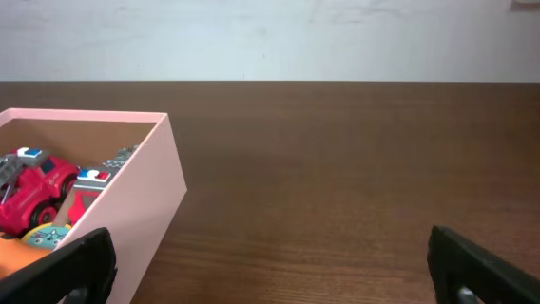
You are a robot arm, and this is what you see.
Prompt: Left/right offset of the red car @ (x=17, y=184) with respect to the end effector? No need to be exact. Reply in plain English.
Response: The TCP must translate sideways to align with the red car @ (x=17, y=184), by 0.24 meters left.

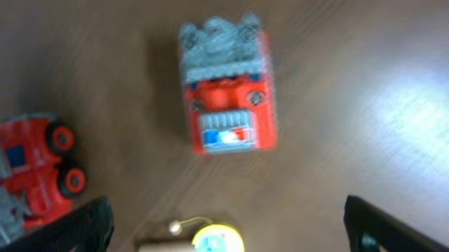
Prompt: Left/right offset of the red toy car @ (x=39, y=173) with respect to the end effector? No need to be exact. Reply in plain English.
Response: The TCP must translate sideways to align with the red toy car @ (x=39, y=173), by 0.16 meters left.

